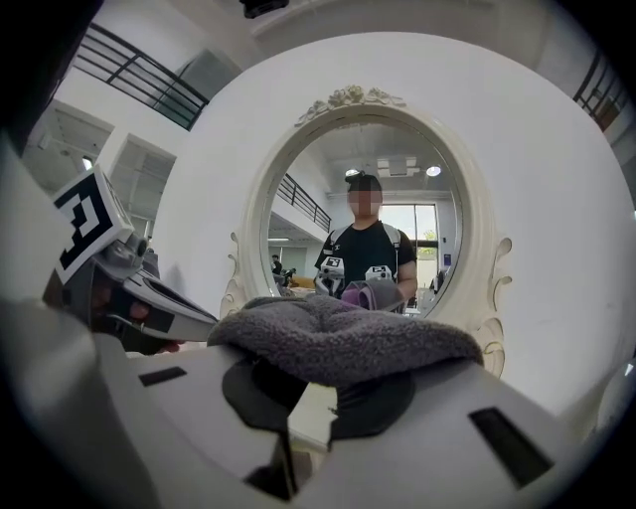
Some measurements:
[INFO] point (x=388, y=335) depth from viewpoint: 64 millimetres
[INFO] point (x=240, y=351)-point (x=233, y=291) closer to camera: Point (x=240, y=351)
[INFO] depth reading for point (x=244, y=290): 339 millimetres
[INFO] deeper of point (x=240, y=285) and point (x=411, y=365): Point (x=240, y=285)
